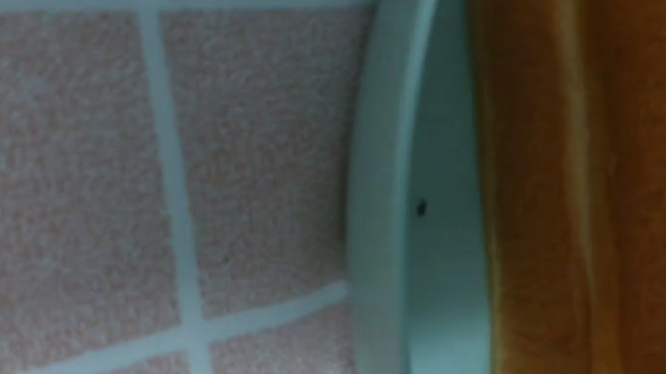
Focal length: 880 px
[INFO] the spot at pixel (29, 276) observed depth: 9.2 centimetres
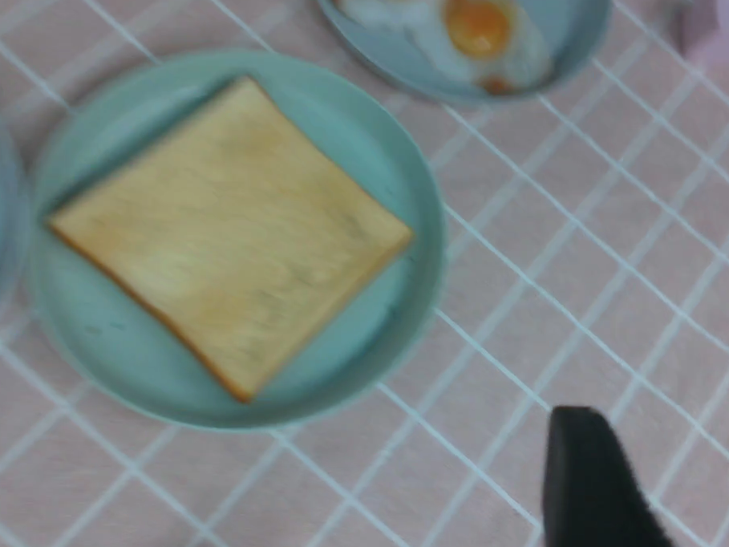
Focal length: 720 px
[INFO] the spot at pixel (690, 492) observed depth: 36.1 centimetres
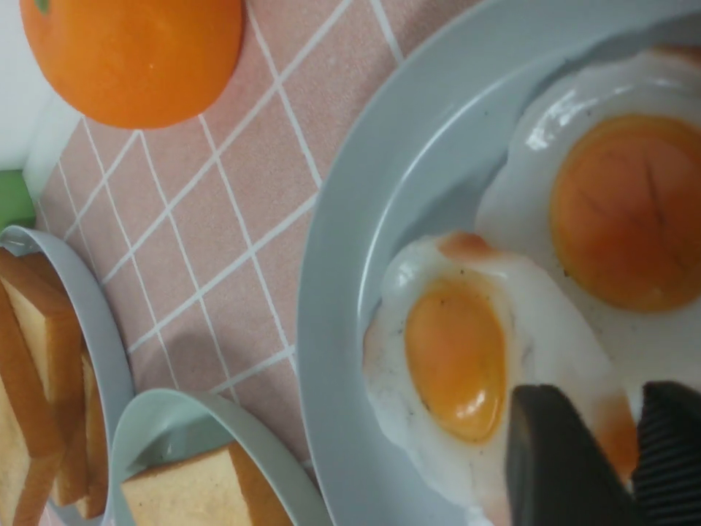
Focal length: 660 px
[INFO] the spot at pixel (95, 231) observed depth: 35.0 centimetres
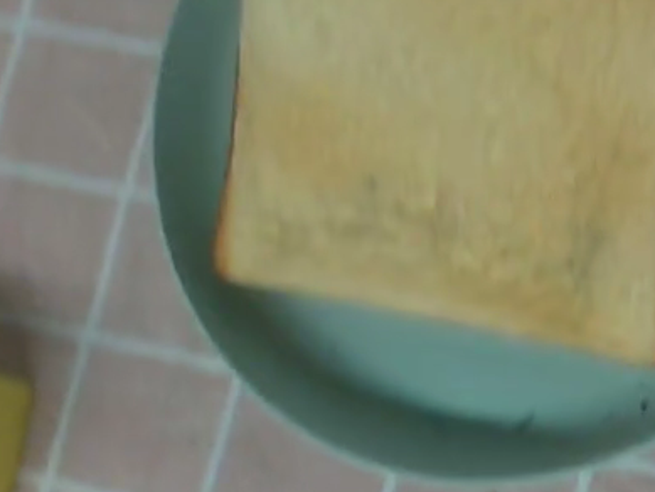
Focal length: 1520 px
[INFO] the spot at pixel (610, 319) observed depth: 33.8 centimetres
